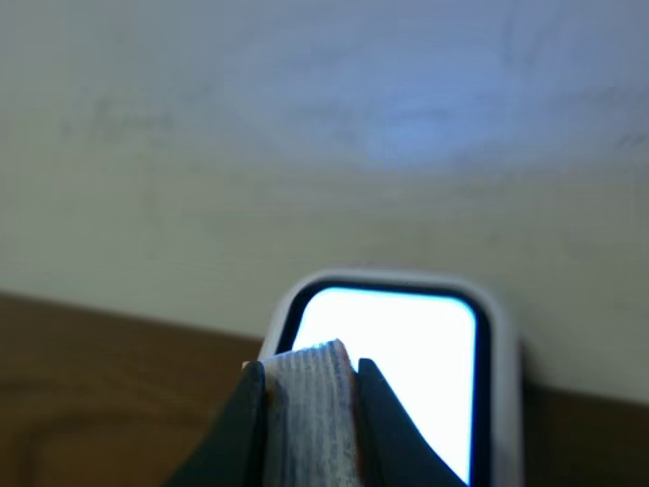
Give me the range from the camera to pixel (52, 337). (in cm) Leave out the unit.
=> 31.4
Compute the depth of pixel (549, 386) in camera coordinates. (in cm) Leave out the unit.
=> 22.7
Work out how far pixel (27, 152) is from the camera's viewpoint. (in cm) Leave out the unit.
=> 26.6
